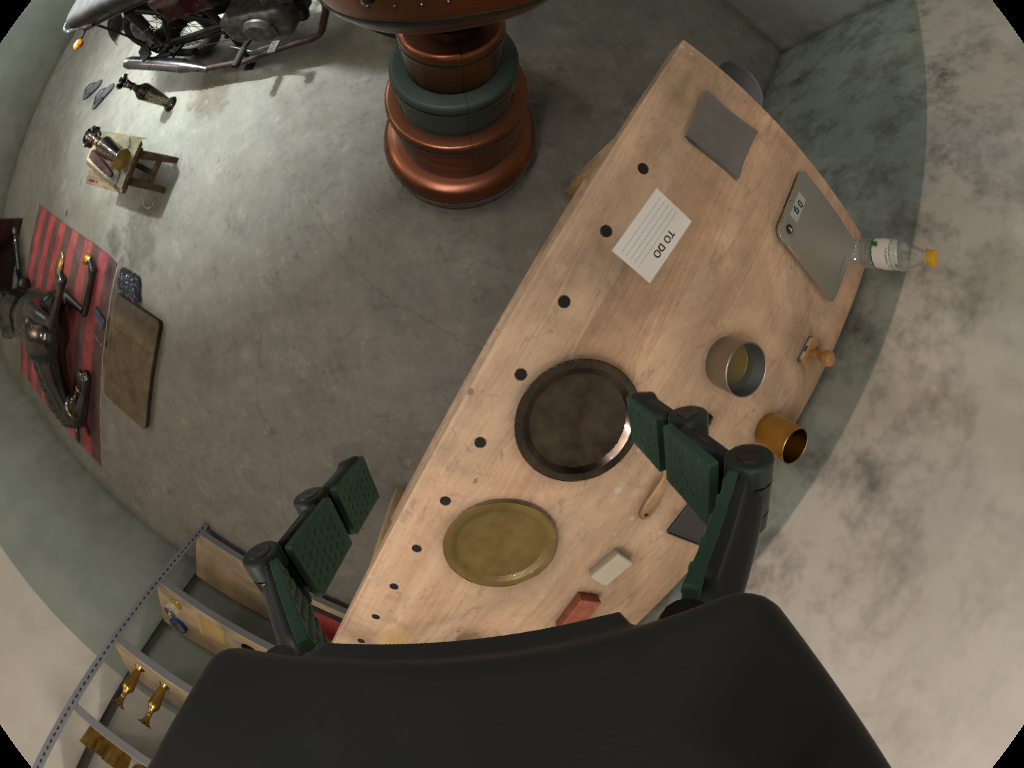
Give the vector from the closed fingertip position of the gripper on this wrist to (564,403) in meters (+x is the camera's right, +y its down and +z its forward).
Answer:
(0.084, -0.004, 0.374)

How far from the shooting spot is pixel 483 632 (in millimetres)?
678

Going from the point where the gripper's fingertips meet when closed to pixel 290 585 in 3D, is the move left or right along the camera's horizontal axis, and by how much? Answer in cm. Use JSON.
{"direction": "left", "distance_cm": 5.7}

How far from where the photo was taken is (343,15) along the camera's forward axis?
26.3cm

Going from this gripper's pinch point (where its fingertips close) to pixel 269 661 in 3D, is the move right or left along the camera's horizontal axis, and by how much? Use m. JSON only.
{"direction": "left", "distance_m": 0.031}

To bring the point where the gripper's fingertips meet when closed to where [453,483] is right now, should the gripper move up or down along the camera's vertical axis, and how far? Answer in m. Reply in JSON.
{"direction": "down", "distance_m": 0.124}

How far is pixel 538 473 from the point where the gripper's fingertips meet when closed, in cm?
42.6

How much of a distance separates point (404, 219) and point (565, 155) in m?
0.66

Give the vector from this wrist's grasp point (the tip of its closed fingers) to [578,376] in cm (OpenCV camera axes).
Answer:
(10.4, -4.4, 36.5)

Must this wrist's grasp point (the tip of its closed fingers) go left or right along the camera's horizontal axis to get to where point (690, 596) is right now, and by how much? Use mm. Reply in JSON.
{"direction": "right", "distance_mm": 42}

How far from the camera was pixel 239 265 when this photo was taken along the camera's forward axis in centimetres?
119.4

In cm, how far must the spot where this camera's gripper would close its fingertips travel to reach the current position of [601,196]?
44.4

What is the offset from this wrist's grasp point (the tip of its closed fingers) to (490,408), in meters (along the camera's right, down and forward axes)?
(-0.024, 0.003, 0.370)

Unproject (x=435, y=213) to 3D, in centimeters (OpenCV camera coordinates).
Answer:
(-28.1, -62.5, 124.3)

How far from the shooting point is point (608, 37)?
1065 millimetres

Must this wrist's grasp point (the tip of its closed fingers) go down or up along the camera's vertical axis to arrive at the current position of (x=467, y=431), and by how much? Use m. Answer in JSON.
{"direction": "down", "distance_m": 0.038}

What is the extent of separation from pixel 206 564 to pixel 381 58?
8.929ft

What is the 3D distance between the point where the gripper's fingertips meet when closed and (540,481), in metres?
0.43

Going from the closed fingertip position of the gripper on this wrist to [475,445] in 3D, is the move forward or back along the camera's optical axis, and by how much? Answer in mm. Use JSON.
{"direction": "forward", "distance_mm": 384}

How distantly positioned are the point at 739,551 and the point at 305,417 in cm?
162.7
